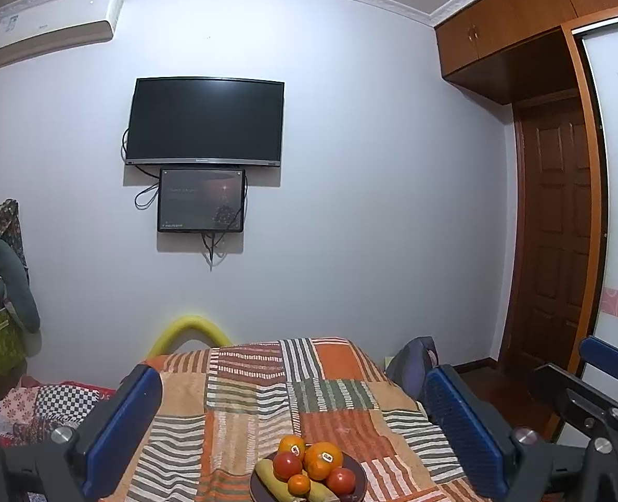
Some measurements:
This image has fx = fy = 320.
Work out which of the spot at (326,363) and the spot at (207,280) is closer to the camera.
Answer:
The spot at (326,363).
How far away from the viewer does the spot at (382,42) sit?
Answer:
5.4 ft.
Work out whether the spot at (260,44) or the spot at (534,100) is the more distant one.
Answer:
The spot at (534,100).
Estimate how far the spot at (361,296) lies from the spot at (326,363) in the physical scene.
Answer:
3.0 ft.
how far away is the spot at (361,296) from the camera in this shot
Answer:
5.7 ft.
How far apart, point to point, are the spot at (534,100) and the spot at (382,42)?
Answer:
3.8 ft.
Checking: how far is the spot at (260,44) from the spot at (433,363)?
Answer:
6.4 ft.
